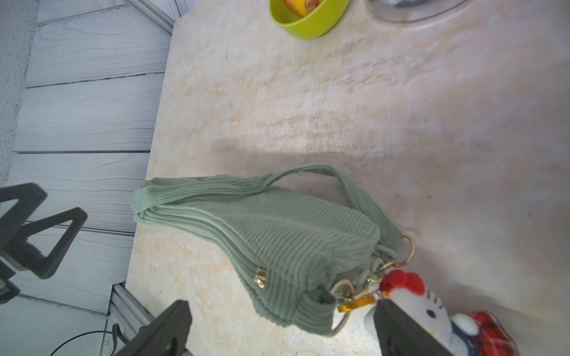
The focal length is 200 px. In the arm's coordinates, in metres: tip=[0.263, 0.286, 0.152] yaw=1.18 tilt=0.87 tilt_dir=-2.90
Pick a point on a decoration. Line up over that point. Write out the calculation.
Decoration: pixel (416, 304)
Spot straight below the gripper: (361, 264)
Error right in the picture ≈ 0.047 m
Error up in the picture ≈ -0.017 m
Picture right, in the arm's axes = (cos(yaw), sin(yaw)) = (cos(1.18), sin(1.18)) = (0.381, 0.925)
Picture up, in the arm's axes = (-sin(yaw), cos(yaw)) = (-0.925, 0.381)
Move = error right × picture right + error up × picture up = 0.047 × (0.381, 0.925) + (-0.017) × (-0.925, 0.381) = (0.034, 0.037) m
Target = tip + move = (0.263, 0.286) + (0.034, 0.037) = (0.297, 0.323) m
Distance to move = √(0.034² + 0.037²) = 0.050 m
Lined up before moving (within 0.02 m)? 0.050 ≥ 0.02, so no
